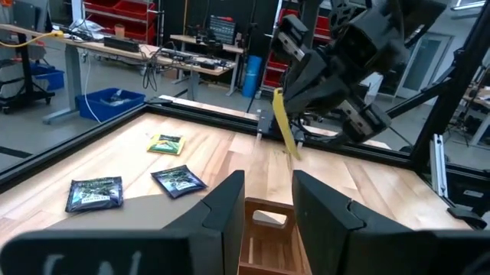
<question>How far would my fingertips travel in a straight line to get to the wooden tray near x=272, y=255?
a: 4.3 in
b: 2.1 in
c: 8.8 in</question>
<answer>c</answer>
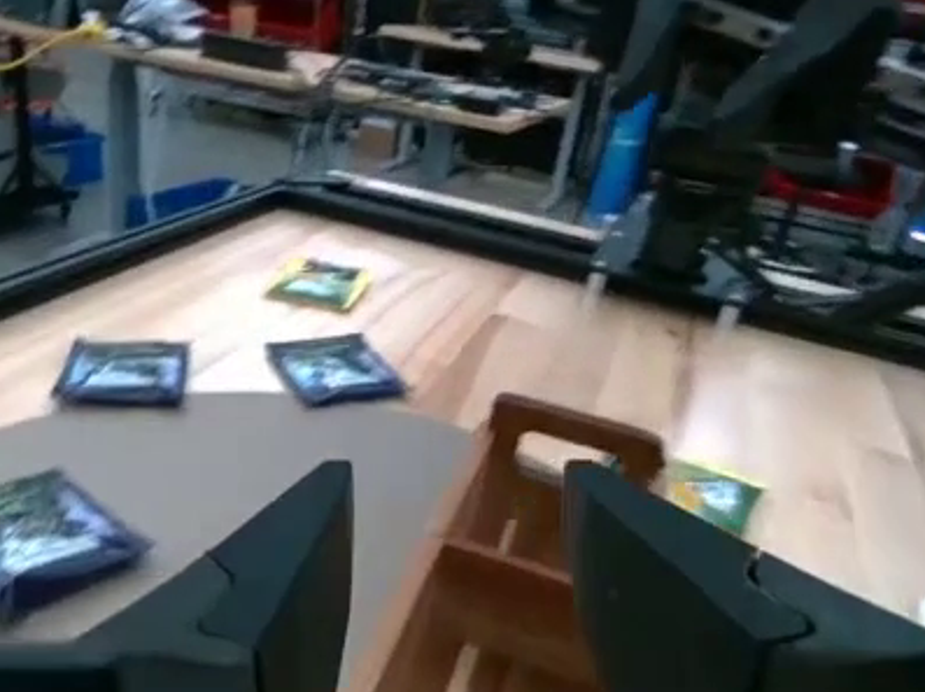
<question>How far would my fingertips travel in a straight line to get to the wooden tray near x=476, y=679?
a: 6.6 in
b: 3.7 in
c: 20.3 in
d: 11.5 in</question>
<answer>a</answer>
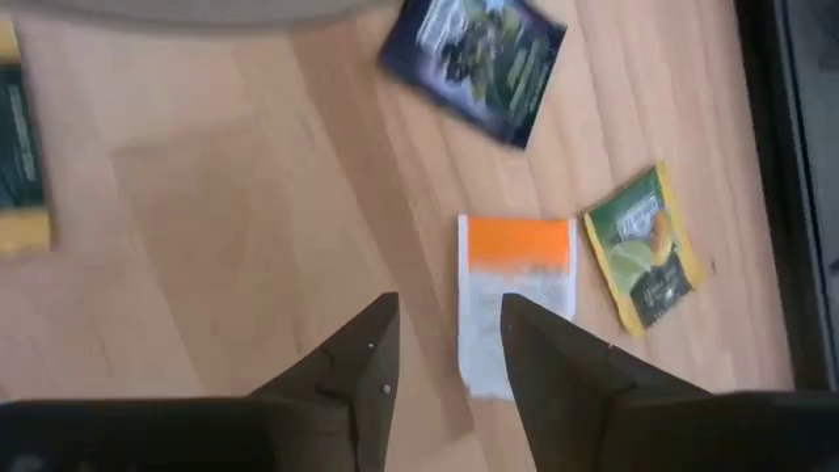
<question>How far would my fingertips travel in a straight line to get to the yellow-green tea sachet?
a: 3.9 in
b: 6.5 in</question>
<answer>b</answer>
